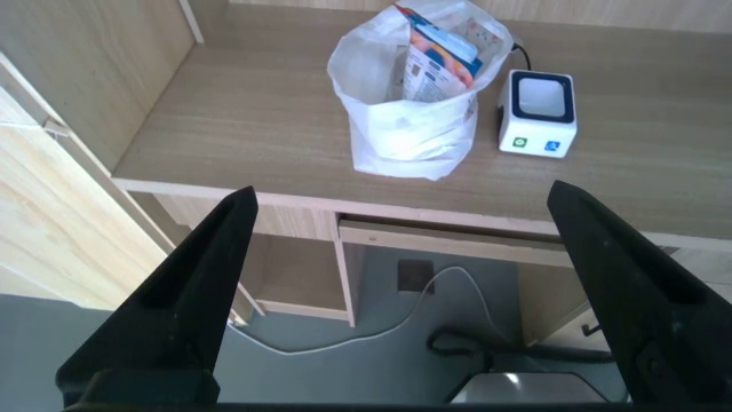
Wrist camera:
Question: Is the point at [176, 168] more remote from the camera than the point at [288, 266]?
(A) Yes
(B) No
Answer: B

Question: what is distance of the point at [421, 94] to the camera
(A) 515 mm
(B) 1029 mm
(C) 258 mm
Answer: A

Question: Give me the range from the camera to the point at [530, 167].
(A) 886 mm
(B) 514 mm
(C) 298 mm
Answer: B

